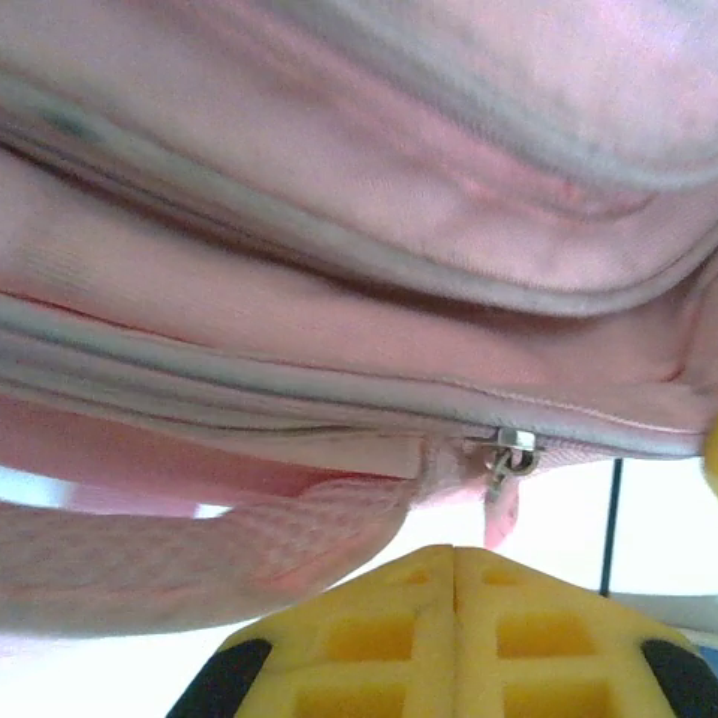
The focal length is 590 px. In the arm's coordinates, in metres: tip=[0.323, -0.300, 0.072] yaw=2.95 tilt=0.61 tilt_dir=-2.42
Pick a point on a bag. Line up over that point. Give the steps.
Bag: pixel (319, 268)
Where the gripper would land: (391, 533)
Offset right in the image: about -0.015 m
Offset up in the image: about 0.052 m
Image right, in the arm's axes = (cos(yaw), sin(yaw)) = (cos(2.95), sin(2.95)) = (-0.982, 0.190)
Image up, in the arm's axes = (-sin(yaw), cos(yaw)) = (-0.190, -0.982)
Move = offset right * image right + offset up * image up = -0.015 * (-0.982, 0.190) + 0.052 * (-0.190, -0.982) = (0.005, -0.054) m
Target = tip + move = (0.323, -0.300) + (0.005, -0.054) = (0.328, -0.354) m
Distance to move = sqrt(0.005^2 + (-0.054)^2) = 0.054 m
Already lined up (within 0.02 m)? 0.054 >= 0.02, so no
